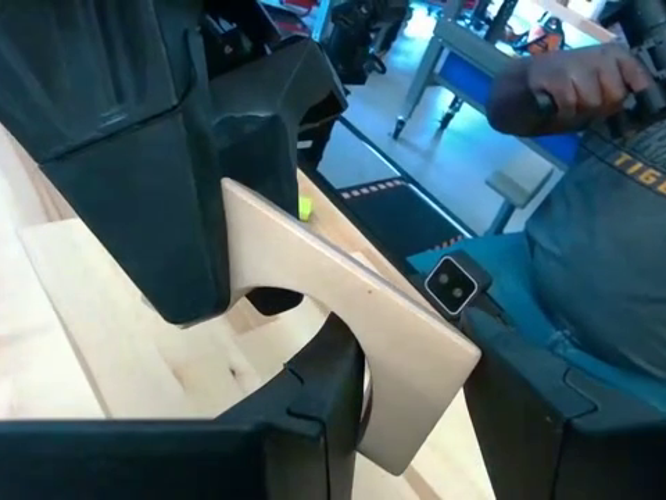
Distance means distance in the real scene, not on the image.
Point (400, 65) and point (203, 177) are 3.64 meters apart.
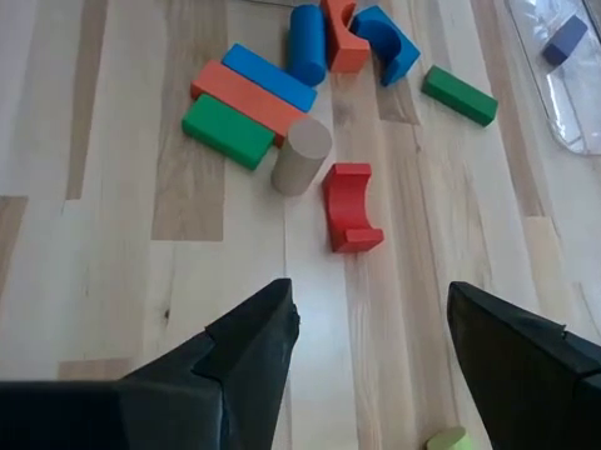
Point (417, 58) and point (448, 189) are 0.12 meters apart.
